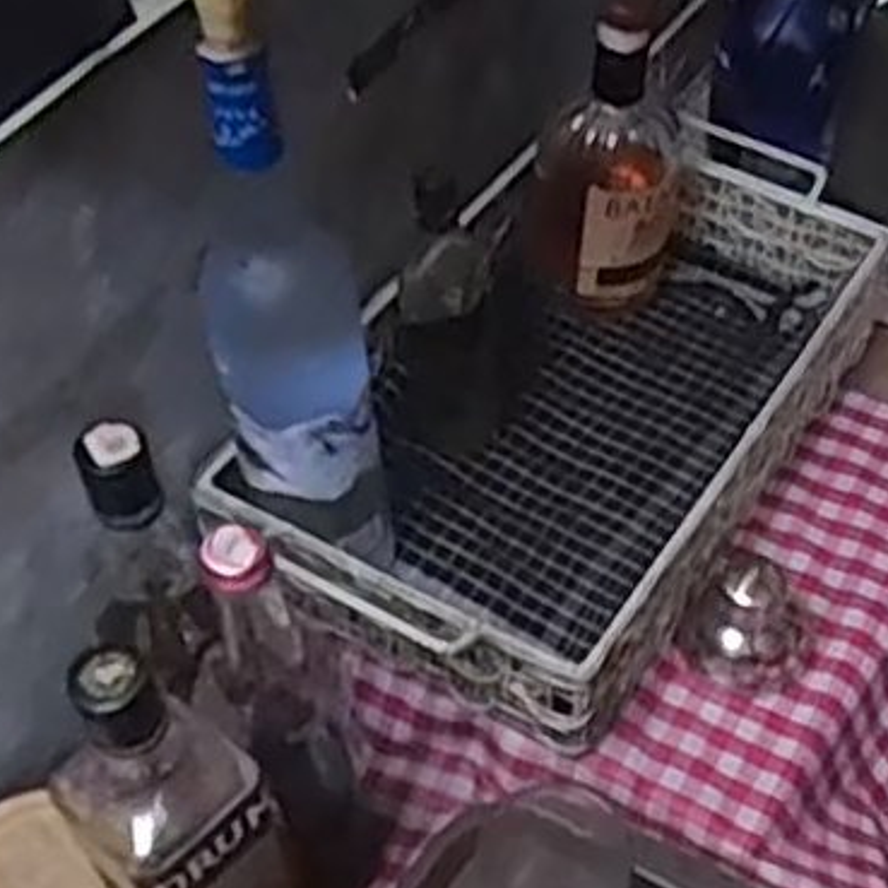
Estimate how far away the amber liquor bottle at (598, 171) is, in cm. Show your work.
Endpoints: (607, 7), (605, 309)
Physical size ≈ 19.2 cm
Apparent size = √((607 − 605)² + (309 − 7)²) = 302 px
Focal length ≈ 1430 px
Distance = focal length × physical size ÷ apparent size = 1430 × 19.2 ÷ 302 = 90.9 cm
